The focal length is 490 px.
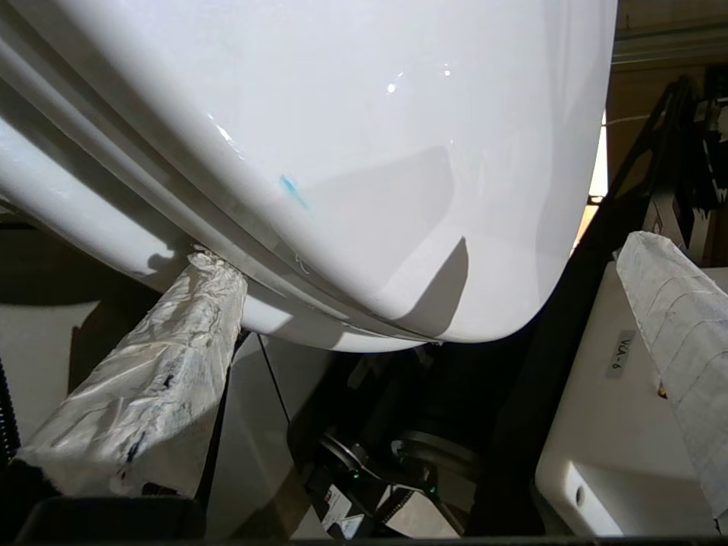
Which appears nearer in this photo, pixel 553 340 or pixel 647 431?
pixel 647 431

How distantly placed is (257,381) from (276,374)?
0.020m

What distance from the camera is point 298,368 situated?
417 mm

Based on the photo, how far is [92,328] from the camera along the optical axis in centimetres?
50.8

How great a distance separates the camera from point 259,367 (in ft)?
1.247

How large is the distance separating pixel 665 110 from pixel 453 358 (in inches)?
14.28

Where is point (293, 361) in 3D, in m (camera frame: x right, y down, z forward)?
(-0.058, 0.073, 0.409)

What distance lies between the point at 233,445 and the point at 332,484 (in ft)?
0.786

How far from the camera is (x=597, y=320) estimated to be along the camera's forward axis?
13.56 inches

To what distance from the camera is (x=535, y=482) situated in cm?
29.0

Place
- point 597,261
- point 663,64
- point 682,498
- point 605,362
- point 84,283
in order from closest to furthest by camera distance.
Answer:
point 682,498 → point 605,362 → point 597,261 → point 84,283 → point 663,64

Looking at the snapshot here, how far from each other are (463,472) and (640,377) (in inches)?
6.21

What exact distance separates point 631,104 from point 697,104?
0.673m

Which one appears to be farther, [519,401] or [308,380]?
[308,380]

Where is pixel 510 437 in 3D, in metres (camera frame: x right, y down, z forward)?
(0.098, 0.110, 0.320)

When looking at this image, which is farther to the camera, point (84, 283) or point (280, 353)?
point (84, 283)

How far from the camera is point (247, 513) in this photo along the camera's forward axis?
40.4 centimetres

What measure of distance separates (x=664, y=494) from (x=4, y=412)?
21.23 inches

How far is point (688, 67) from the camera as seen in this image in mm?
997

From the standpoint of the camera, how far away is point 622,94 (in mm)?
1094

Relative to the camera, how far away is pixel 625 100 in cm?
110.5

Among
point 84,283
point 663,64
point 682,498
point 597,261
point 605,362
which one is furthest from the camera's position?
point 663,64

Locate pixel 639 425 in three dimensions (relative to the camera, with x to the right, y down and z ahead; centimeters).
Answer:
(16.3, 9.0, 27.9)
